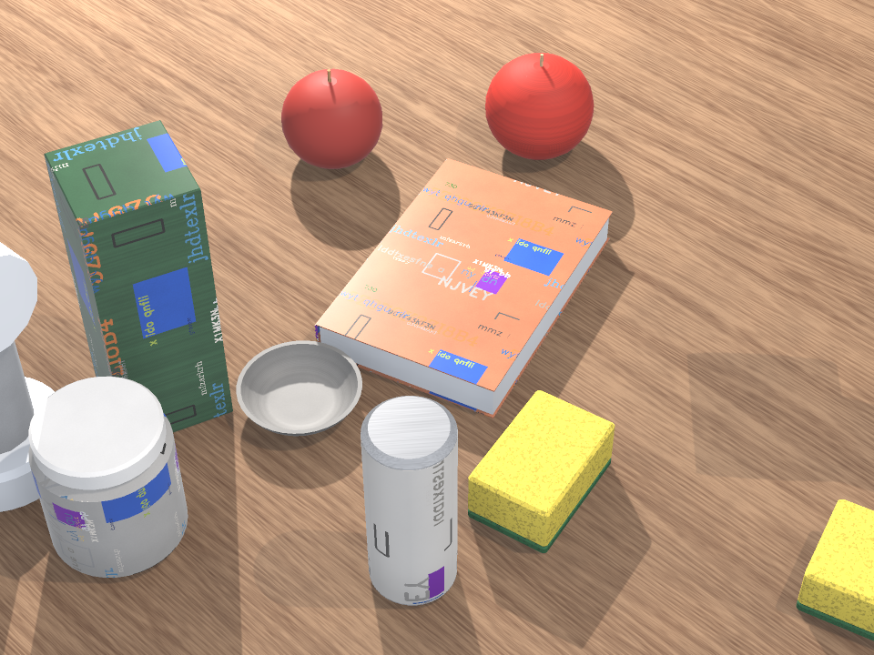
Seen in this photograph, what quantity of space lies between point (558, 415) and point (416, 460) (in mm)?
172

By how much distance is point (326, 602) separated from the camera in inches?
37.52

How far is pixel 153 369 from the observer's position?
1000mm

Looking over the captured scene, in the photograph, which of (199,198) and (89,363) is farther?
(89,363)

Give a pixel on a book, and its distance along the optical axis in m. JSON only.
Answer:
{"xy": [466, 286], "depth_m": 1.103}

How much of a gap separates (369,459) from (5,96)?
1.941ft

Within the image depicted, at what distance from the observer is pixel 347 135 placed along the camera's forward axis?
1.187 m

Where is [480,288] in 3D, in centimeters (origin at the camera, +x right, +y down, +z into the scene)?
(3.0, -2.7, 110.1)

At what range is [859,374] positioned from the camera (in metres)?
1.080

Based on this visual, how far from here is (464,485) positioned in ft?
3.329

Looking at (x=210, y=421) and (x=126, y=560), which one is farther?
(x=210, y=421)

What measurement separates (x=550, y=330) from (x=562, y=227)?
0.267ft

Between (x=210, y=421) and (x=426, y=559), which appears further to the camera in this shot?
(x=210, y=421)

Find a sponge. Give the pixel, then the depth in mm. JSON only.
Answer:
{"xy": [540, 470], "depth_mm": 973}

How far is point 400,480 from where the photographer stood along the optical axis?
2.835 ft

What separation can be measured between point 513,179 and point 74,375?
1.138 feet

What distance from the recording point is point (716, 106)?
4.213ft

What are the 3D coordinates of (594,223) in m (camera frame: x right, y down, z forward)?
(0.112, -0.074, 1.147)

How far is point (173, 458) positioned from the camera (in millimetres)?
939
